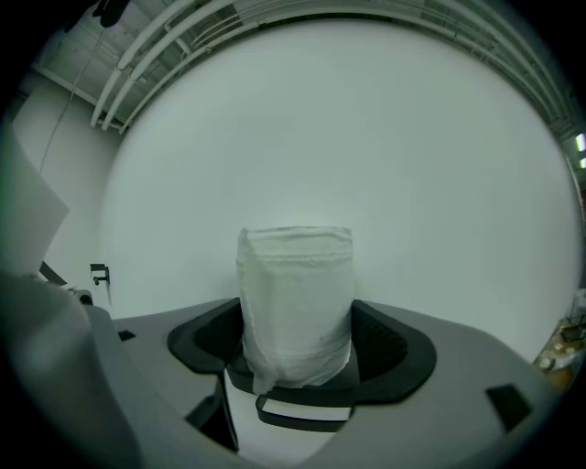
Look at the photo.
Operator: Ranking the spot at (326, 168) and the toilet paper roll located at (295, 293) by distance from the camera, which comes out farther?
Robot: spot at (326, 168)
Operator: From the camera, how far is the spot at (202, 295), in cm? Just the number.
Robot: 18.8
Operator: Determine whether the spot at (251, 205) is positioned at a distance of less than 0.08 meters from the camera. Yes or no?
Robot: No
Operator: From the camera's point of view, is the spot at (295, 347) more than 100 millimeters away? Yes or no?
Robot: No
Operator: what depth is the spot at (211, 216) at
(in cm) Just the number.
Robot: 19.9
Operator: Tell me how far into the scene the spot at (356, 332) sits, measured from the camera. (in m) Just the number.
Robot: 0.069
